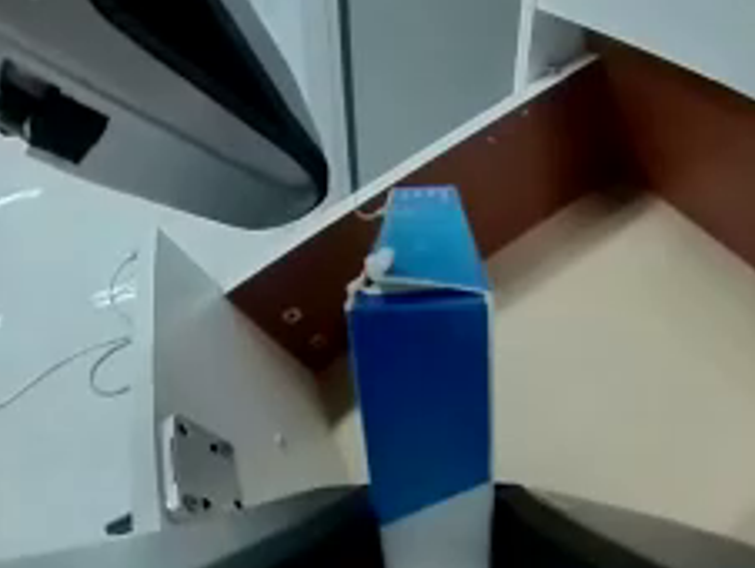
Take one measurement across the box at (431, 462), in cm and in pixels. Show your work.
Physical size ≈ 2.3 cm
Edge pixels: (369, 462), (489, 462)
Size in the image = 489 - 369 = 120 px
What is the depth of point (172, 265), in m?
0.250
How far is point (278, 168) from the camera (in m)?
0.131
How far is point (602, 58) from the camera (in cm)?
30.4
